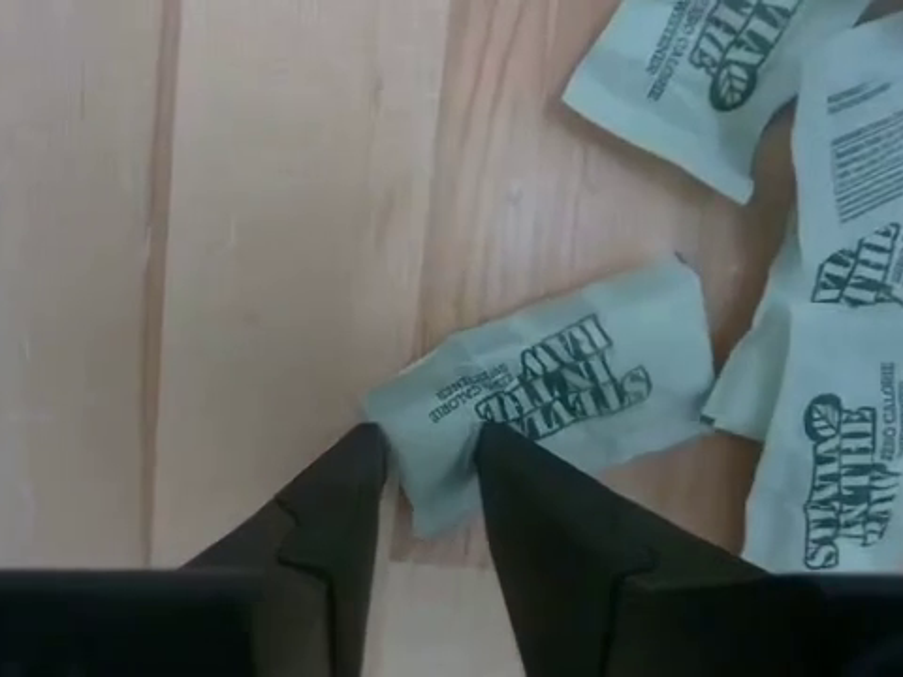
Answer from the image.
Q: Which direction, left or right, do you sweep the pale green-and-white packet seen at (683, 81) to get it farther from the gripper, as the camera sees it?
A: right
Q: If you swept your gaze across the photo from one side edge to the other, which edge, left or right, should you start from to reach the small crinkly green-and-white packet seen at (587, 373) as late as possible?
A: left
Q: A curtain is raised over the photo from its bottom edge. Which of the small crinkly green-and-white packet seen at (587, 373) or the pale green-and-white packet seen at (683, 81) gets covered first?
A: the small crinkly green-and-white packet
